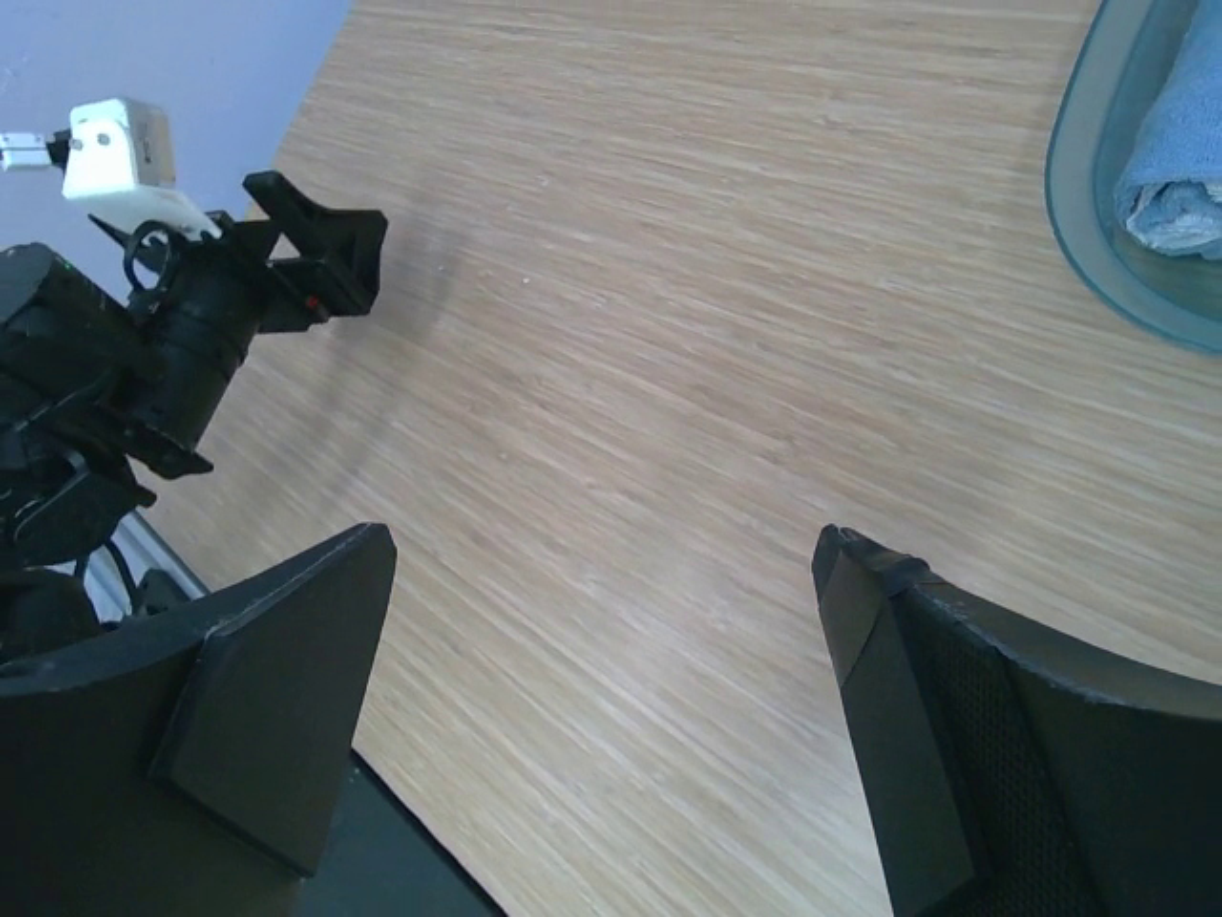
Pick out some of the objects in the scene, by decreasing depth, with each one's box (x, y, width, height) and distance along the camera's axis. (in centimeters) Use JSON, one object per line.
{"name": "teal plastic tray", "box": [1046, 0, 176, 353], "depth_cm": 29.0}
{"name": "blue towel", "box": [1117, 0, 105, 260], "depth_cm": 27.4}

